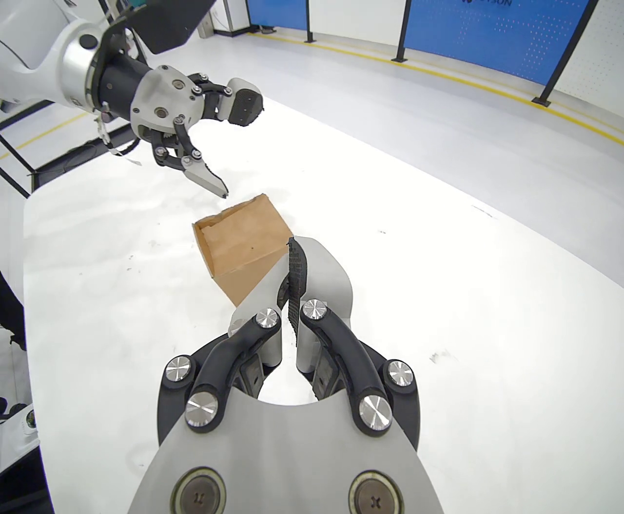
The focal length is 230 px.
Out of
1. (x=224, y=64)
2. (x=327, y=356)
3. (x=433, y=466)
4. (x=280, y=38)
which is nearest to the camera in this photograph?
(x=327, y=356)

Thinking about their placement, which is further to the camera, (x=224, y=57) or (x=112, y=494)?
(x=224, y=57)

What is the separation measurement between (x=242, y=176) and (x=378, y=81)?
2.330 m

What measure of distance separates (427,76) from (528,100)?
852mm

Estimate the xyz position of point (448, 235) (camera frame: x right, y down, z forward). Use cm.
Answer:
(19.9, -2.1, 29.8)

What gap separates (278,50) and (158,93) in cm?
341.1

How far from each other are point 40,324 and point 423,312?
457 mm

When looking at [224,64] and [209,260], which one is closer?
[209,260]

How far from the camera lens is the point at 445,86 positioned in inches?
75.21

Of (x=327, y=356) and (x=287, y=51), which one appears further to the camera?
(x=287, y=51)

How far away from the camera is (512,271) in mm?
259

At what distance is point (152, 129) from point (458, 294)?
356 mm

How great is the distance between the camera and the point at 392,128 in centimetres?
162.0

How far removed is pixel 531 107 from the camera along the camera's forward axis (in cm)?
165.3

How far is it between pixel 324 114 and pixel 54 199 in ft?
5.924

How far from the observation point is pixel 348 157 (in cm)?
41.0

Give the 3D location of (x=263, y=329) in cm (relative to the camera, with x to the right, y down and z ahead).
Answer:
(-1.1, 2.7, 8.1)

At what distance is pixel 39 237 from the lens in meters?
0.381

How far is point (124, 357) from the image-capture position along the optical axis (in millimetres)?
252

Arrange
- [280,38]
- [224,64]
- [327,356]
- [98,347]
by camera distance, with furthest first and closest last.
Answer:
[280,38], [224,64], [98,347], [327,356]

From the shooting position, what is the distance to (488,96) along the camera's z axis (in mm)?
1781

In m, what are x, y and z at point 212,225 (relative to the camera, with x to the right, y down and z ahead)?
(-0.088, -0.026, 0.249)

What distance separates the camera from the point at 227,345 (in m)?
0.075
